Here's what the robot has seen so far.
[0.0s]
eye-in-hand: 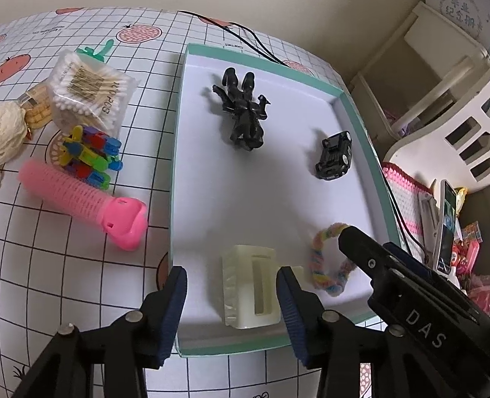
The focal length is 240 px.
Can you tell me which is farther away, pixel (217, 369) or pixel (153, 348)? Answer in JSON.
{"answer": "pixel (217, 369)"}
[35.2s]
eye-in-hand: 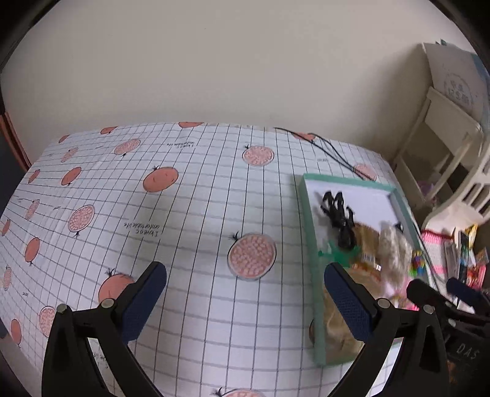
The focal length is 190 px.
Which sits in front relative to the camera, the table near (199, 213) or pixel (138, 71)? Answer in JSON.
{"answer": "table near (199, 213)"}
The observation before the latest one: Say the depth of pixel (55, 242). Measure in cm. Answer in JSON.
{"answer_cm": 12.0}
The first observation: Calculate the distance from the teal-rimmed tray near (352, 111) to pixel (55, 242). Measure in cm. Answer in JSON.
{"answer_cm": 36.4}
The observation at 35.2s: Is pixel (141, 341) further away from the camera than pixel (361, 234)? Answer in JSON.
{"answer": false}
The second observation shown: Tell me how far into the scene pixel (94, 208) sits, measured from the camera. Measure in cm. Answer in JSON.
{"answer_cm": 26.9}
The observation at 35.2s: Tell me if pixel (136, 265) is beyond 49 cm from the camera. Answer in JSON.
{"answer": false}
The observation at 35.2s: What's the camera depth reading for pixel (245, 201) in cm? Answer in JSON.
{"answer_cm": 29.8}
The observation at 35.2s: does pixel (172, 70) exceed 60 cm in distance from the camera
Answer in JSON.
{"answer": false}
